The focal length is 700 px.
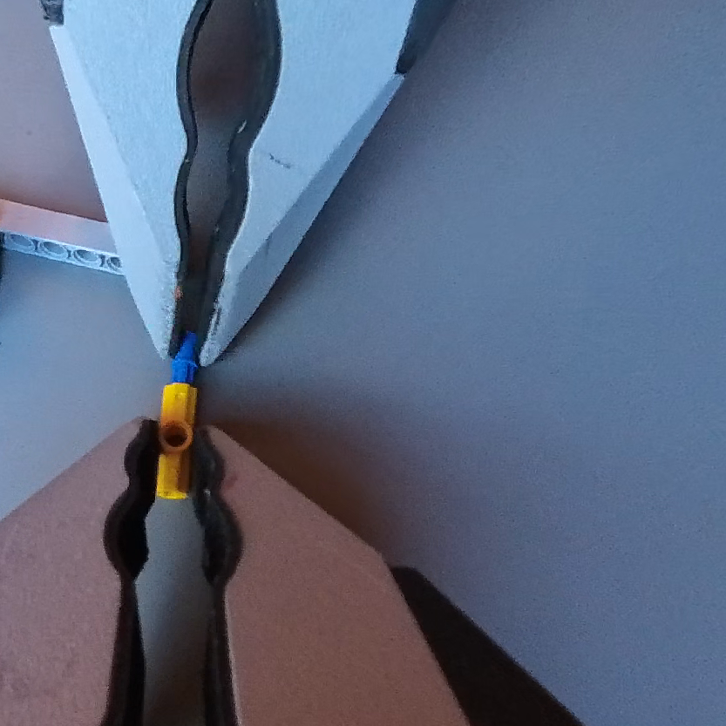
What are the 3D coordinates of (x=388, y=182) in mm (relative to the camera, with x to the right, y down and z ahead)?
(2, -41, 189)

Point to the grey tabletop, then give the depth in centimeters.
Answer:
(520,389), 17.3 centimeters

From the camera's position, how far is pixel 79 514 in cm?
9.5

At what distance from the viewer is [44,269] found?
6.24 inches

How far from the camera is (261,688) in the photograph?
0.072 metres

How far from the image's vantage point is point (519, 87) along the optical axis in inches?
8.22

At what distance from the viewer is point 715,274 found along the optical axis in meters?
0.197

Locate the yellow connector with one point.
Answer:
(176, 444)

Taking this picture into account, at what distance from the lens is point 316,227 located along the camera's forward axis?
179 mm

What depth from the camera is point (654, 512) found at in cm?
16.8

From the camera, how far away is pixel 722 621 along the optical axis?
16.1cm
